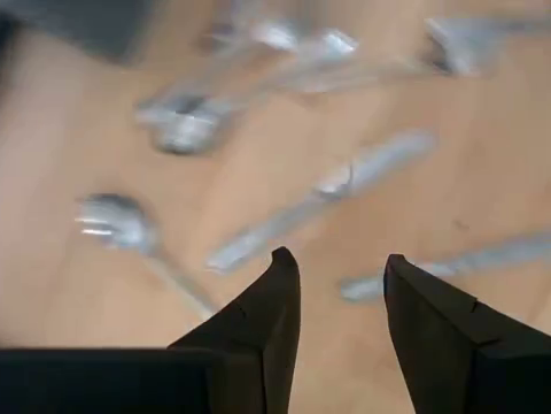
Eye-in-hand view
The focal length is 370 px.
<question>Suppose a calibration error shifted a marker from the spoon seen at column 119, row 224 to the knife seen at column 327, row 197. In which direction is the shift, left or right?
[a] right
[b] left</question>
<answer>a</answer>
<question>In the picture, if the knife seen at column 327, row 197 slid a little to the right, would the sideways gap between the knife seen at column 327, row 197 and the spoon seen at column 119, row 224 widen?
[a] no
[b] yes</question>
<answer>b</answer>
